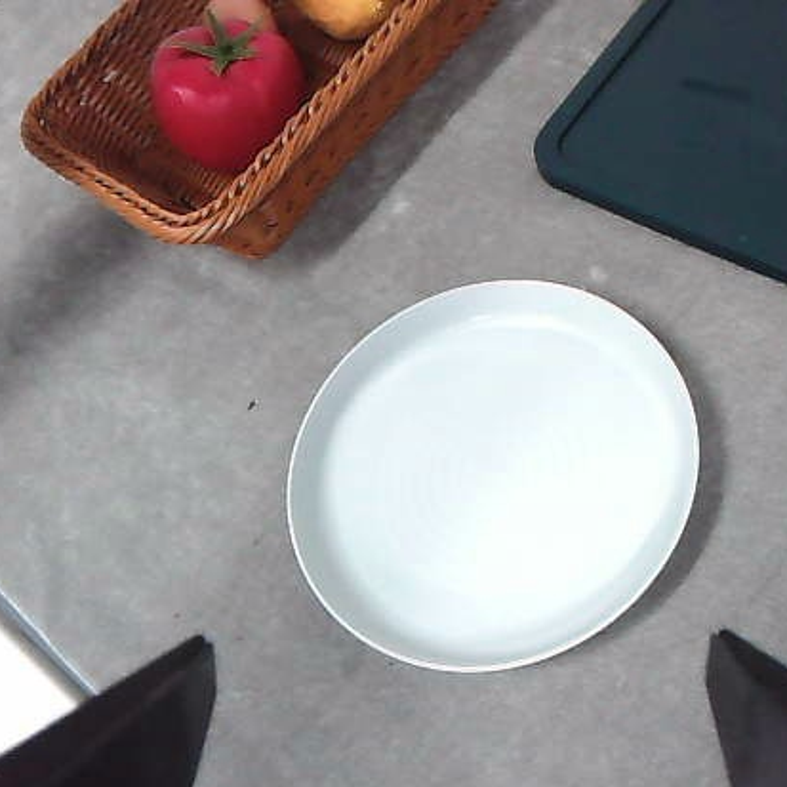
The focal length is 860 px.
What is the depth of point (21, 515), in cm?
46.2
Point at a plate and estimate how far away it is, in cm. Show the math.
Position in the image: (494, 465)
Endpoints: (343, 625), (642, 326)
Apparent span = √((642 − 343)² + (625 − 326)²) = 423 px
Real span ≈ 18.5 cm
Depth = focal length × real span ÷ apparent span = 860 × 18.5 ÷ 423 = 37.6 cm
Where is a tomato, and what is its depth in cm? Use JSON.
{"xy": [227, 84], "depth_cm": 45.5}
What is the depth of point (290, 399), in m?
0.442
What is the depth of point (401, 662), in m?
0.366
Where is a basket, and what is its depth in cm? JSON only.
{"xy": [88, 124], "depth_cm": 51.7}
